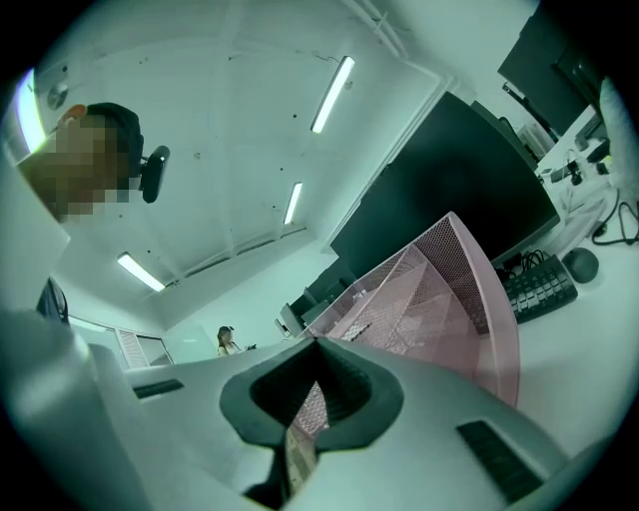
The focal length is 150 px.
Is it the case that pixel x=278, y=280 is closer to the camera than pixel x=403, y=177? Format: JSON

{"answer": false}

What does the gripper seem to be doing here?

It seems to be gripping or handling a mesh desk organizer.

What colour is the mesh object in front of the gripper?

Pale pink

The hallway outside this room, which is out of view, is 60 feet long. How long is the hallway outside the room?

The hallway is 60 feet long.

Could you tell me how far apart pixel x=350, y=252 and the dark monitor seen at x=449, y=180 really are (centimeters)? Format: JSON

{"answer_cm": 32.0}

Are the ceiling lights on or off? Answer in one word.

On

In the actual world, pixel x=345, y=305 is how far from pixel x=403, y=177 (centimeters)? Format: JSON

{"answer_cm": 32.9}

Is the separation between the dark monitor seen at x=449, y=180 and the camera under 40 centimetres? Format: JSON

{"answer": true}

